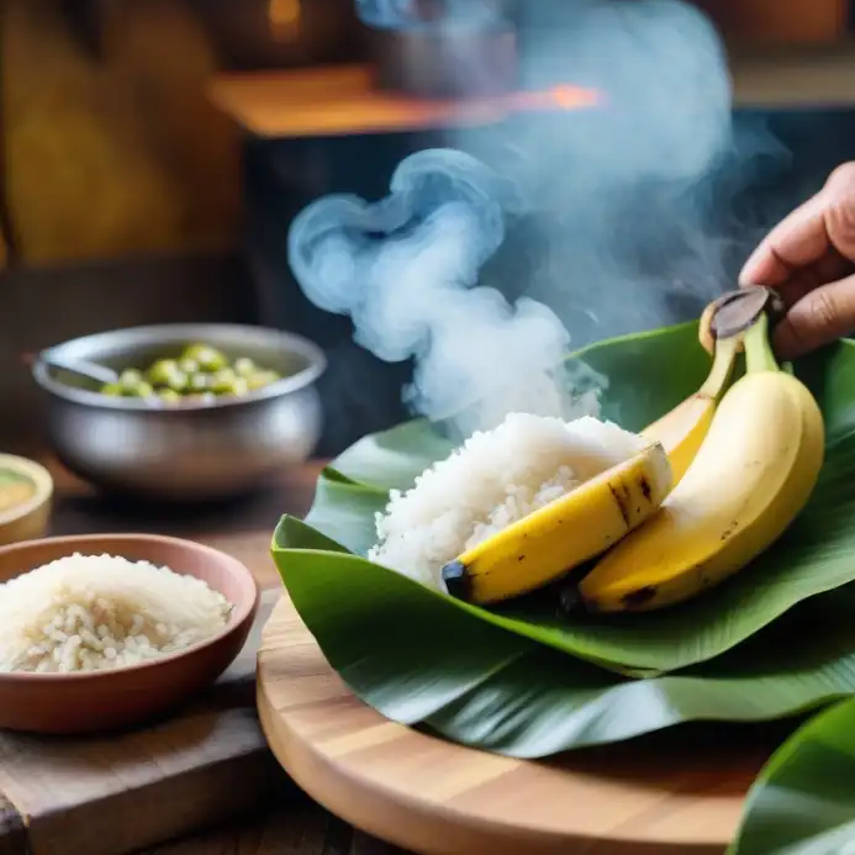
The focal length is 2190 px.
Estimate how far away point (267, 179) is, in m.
1.59
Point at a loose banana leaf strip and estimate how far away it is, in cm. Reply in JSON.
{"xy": [576, 691], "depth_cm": 94.3}
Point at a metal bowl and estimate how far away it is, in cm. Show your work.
Position in the image: (183, 428)
Edges: (49, 421), (320, 408)
Span in the image = sqrt((320 - 49)^2 + (421 - 408)^2) = 271 px
True span ≈ 15.6 cm
Distance from the camera = focal length * true span / span in the image = 2190 * 15.6 / 271 = 126.1 cm
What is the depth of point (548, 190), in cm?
165.4
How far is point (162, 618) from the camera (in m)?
0.97
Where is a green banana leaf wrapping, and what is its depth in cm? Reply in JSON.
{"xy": [673, 647], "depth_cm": 97.1}
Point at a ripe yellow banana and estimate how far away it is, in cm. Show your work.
Position in the image: (721, 494)
Edges: (629, 610), (803, 388)
Span in the image = sqrt((803 - 629)^2 + (610 - 388)^2) = 282 px
True span ≈ 13.2 cm
Distance from the camera = focal length * true span / span in the image = 2190 * 13.2 / 282 = 102.5 cm
